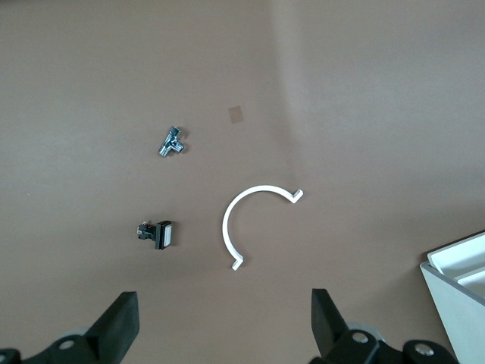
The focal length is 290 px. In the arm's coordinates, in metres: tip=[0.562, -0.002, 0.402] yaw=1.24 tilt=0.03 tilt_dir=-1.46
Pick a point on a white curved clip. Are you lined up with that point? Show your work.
White curved clip: at (293, 197)
Where the gripper would land: (246, 195)
Error right in the image: about 0.090 m
Error up in the image: about -0.003 m
Image right, in the arm's axes = (cos(yaw), sin(yaw)) = (cos(1.24), sin(1.24)) = (0.325, 0.946)
Image up, in the arm's axes = (-sin(yaw), cos(yaw)) = (-0.946, 0.325)
Move = error right * image right + error up * image up = 0.090 * (0.325, 0.946) + (-0.003) * (-0.946, 0.325) = (0.032, 0.084) m
Goal = tip + move = (0.562, -0.002) + (0.032, 0.084) = (0.594, 0.082) m
Length of the move = sqrt(0.032^2 + 0.084^2) = 0.090 m
Lined up (within 0.02 m)? 0.090 >= 0.02, so no
